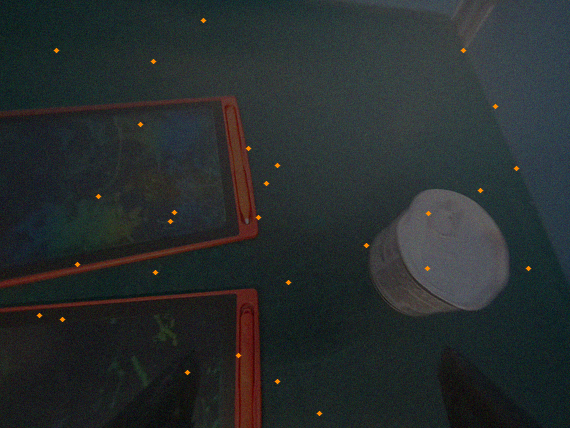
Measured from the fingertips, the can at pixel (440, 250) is 12 centimetres away.
